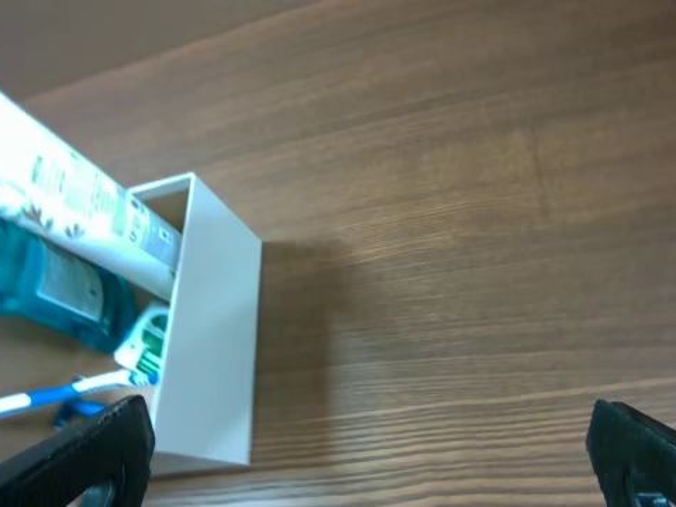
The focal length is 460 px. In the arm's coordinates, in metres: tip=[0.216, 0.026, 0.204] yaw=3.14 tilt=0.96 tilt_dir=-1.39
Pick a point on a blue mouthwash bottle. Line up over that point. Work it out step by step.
Blue mouthwash bottle: at (21, 279)
Where the gripper would land: (472, 475)
Offset right in the image ≈ -0.284 m
Offset up in the image ≈ 0.115 m
Image right, in the arm's axes = (cos(yaw), sin(yaw)) = (cos(3.14), sin(3.14)) = (-1.000, 0.002)
Image up, in the arm's axes = (-sin(yaw), cos(yaw)) = (-0.002, -1.000)
Move = offset right × image right + offset up × image up = -0.284 × (-1.000, 0.002) + 0.115 × (-0.002, -1.000) = (0.284, -0.116) m
Goal = tip + move = (0.216, 0.026) + (0.284, -0.116) = (0.500, -0.090) m
Length of the move = √(0.284² + (-0.116)²) = 0.307 m
Lined up before moving (within 0.02 m)? 0.307 ≥ 0.02, so no
